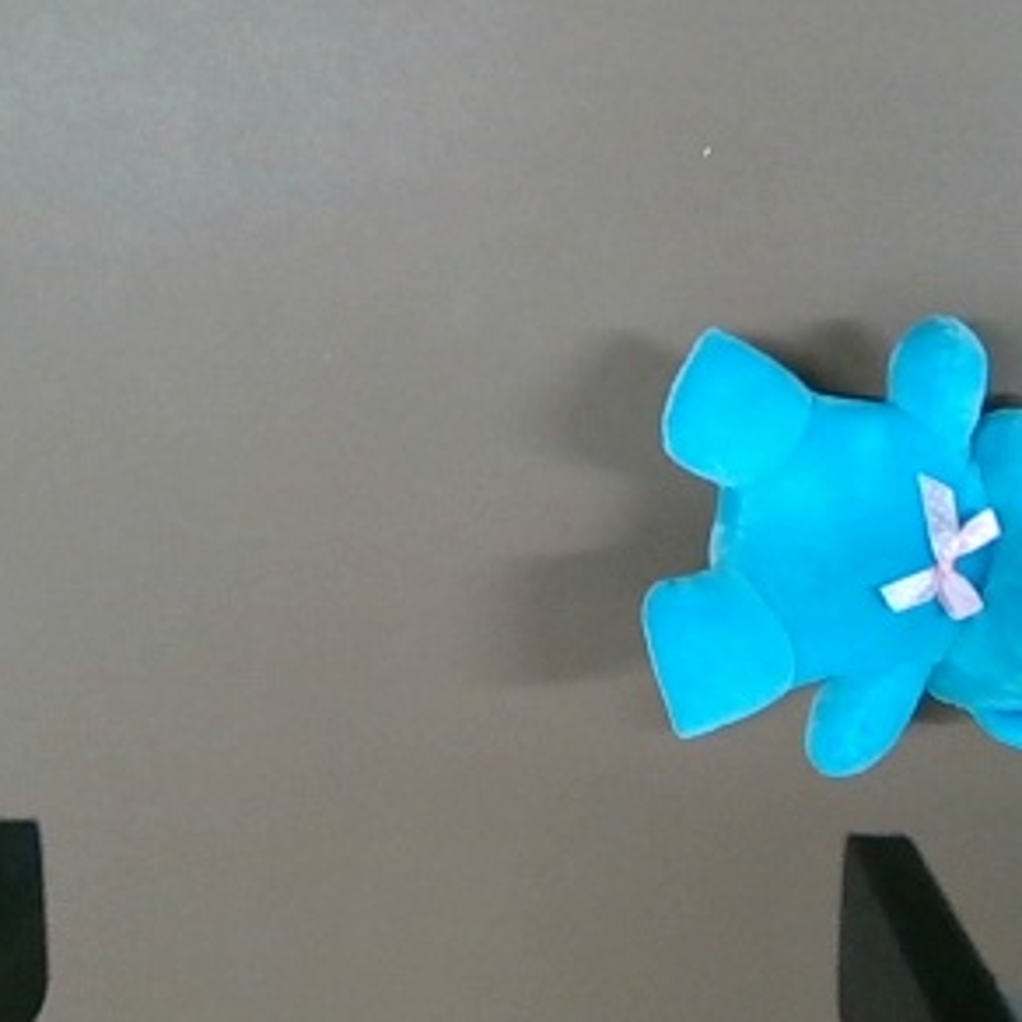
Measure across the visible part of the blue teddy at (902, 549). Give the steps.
Real size ~ 14.2 cm
Opposite edges: (893, 353), (911, 717)
Apparent size = sqrt((911 - 893)**2 + (717 - 353)**2) = 364 px
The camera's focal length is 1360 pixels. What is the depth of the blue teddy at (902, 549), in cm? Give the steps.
Depth = focal length * real size / apparent size = 1360 * 14.2 / 364 = 53.1 cm
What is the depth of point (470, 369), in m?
0.545
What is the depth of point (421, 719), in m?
0.571
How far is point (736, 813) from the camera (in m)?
0.571
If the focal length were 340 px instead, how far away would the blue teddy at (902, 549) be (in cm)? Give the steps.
Depth = focal length * real size / apparent size = 340 * 14.2 / 364 = 13.3 cm
